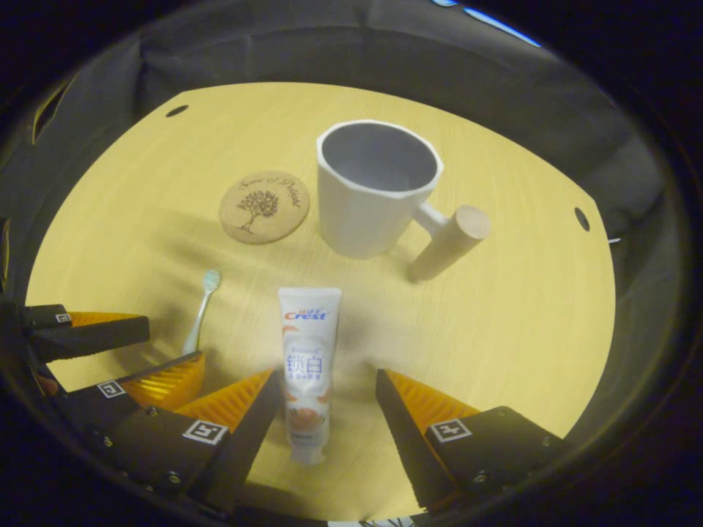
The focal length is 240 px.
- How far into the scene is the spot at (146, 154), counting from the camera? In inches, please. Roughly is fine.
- ~10 inches.
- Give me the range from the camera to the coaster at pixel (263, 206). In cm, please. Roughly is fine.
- ~23 centimeters.
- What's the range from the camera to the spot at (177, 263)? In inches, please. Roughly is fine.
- ~8 inches.
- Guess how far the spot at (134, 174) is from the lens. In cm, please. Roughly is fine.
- ~24 centimeters.
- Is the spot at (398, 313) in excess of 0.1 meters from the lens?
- Yes.
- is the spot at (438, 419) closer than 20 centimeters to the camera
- Yes.
